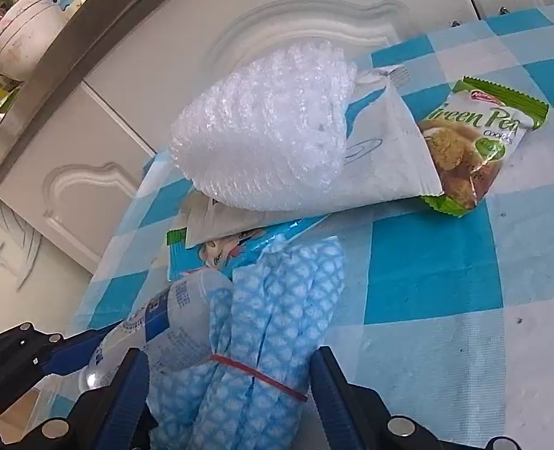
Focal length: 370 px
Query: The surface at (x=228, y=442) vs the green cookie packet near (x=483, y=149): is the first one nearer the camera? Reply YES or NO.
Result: YES
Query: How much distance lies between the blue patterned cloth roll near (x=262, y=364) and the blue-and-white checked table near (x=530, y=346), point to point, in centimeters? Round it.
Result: 9 cm
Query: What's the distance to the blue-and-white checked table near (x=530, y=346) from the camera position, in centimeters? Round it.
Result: 10 cm
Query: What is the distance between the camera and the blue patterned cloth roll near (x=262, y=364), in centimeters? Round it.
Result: 11 cm
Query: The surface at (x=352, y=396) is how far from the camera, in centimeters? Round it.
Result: 9 cm
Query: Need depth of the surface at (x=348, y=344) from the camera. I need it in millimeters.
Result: 137 mm
